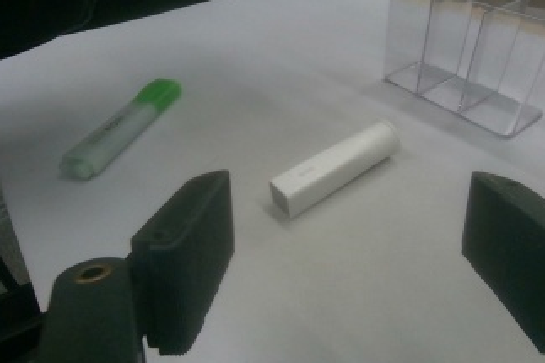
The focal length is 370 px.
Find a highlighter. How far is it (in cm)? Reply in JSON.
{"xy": [88, 157], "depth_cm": 24.0}
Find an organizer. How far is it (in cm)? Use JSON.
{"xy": [485, 24], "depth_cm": 23.9}
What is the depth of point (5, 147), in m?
0.272
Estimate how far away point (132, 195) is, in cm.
23.2
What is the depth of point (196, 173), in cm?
24.7
